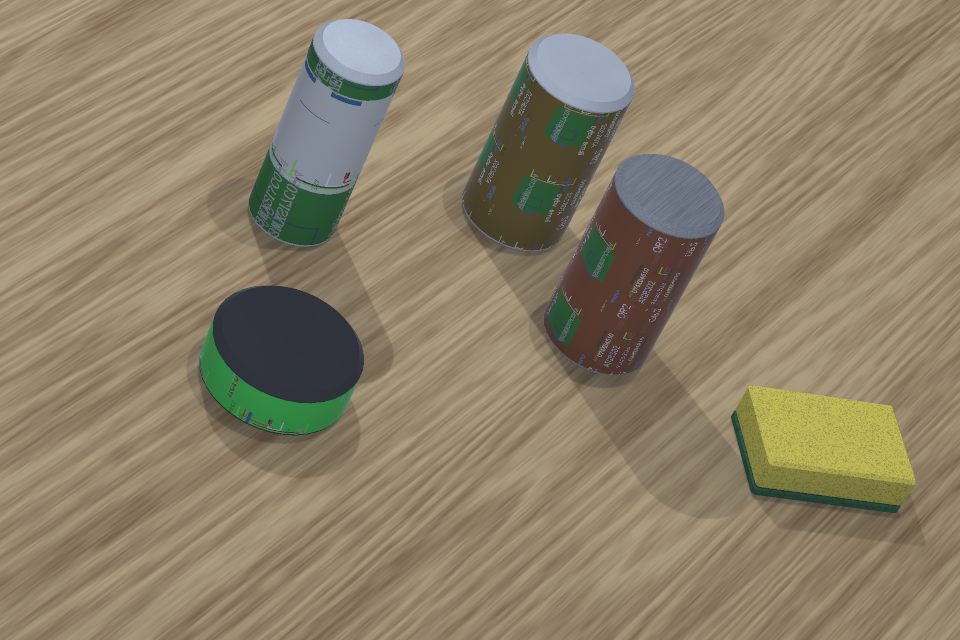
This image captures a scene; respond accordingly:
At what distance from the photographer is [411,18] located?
181.0 cm

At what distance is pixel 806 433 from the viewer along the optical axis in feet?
5.300

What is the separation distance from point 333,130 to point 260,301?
10.6 cm

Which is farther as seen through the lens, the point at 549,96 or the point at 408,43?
the point at 408,43

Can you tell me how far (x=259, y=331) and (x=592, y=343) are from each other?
0.688ft

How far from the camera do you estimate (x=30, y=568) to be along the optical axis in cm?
138.9

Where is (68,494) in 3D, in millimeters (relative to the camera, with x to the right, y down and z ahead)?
(-208, 88, 1431)

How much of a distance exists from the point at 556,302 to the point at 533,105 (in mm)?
114

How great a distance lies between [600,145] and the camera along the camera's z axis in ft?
5.362

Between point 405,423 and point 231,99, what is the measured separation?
259 millimetres

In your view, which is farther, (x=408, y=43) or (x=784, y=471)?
(x=408, y=43)

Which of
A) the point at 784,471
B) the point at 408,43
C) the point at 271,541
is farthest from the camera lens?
the point at 408,43

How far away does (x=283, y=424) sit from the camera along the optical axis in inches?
59.08

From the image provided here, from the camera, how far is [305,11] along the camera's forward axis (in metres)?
1.777

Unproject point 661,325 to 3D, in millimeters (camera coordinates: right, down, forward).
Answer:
(104, 3, 1617)

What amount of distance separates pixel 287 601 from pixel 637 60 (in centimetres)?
57.0

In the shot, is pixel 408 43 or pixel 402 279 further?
pixel 408 43

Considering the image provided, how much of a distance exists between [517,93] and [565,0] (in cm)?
26.9

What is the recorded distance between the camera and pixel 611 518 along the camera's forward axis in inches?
61.19

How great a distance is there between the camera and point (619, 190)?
1.563 meters

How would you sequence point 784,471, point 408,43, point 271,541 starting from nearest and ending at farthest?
point 271,541
point 784,471
point 408,43

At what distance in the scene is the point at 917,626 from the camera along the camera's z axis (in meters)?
1.578

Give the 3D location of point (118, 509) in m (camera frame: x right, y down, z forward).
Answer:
(-0.184, 0.096, 1.436)
